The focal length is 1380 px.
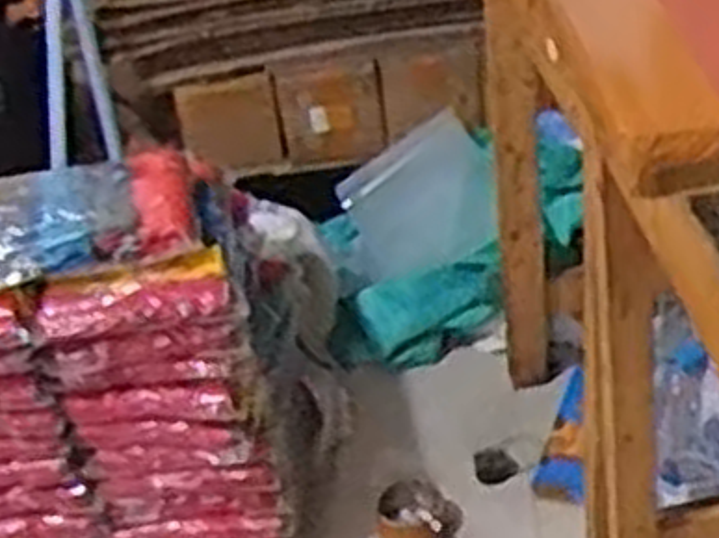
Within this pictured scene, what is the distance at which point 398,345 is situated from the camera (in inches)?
74.57

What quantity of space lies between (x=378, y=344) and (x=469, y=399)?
0.15 metres

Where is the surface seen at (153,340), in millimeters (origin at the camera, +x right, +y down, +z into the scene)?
(-200, 70, 1372)

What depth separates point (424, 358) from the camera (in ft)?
6.27

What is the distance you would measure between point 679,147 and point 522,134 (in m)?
1.07

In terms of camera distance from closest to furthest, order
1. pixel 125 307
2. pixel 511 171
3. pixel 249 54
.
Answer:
pixel 125 307
pixel 511 171
pixel 249 54

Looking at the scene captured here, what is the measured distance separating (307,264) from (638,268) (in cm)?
59.2

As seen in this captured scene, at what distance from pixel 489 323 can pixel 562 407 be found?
0.16m

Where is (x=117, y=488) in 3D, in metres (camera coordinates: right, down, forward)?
(-0.253, 0.233, 1.480)

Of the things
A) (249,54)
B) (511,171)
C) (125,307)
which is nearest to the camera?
(125,307)

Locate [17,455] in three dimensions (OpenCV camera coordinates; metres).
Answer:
(-0.348, 0.192, 1.446)

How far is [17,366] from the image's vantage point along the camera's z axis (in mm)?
1373

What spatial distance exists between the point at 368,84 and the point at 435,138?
13.5 cm

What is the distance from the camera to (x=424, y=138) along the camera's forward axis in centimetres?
200.8

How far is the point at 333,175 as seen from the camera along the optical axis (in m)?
2.11

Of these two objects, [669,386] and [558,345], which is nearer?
[669,386]

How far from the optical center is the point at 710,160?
615 millimetres

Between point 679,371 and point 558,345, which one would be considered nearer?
point 679,371

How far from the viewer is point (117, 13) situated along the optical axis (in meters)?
1.87

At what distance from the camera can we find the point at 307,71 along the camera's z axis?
2027mm

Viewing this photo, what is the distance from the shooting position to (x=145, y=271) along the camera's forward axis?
138.4 centimetres

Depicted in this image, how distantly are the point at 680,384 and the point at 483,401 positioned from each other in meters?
0.43

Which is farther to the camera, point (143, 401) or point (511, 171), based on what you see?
point (511, 171)
